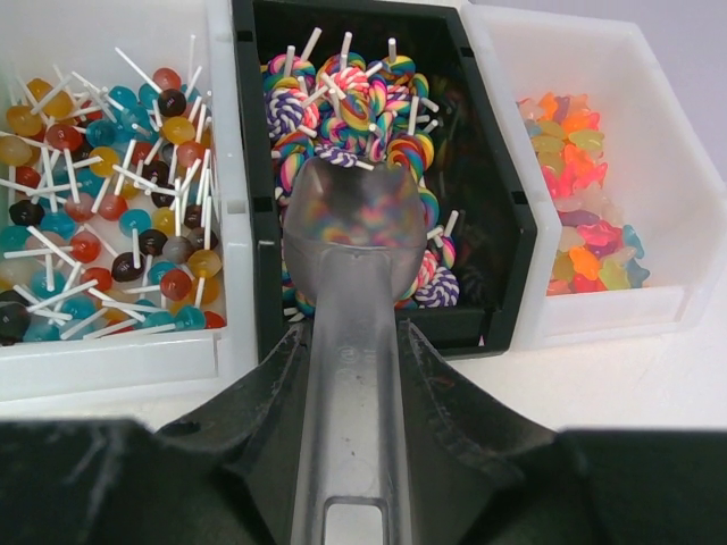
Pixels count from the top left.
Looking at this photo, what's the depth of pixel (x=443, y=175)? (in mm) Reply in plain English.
The distance between the lens and pixel (x=443, y=175) is 274 mm.
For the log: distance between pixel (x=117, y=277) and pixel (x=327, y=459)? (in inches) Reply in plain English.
Going straight from pixel (x=117, y=277) to pixel (x=327, y=459) covers 6.6 in.
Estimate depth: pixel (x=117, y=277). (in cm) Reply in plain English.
In camera coordinates, pixel (x=117, y=277) has a depth of 22.7 cm.
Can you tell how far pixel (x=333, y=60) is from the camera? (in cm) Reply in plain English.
Along the camera's viewing axis, pixel (x=333, y=60) is 27.2 cm out.
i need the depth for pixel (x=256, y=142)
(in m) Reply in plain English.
The camera sees pixel (x=256, y=142) at a depth of 0.196 m.
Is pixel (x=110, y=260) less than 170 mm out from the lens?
no
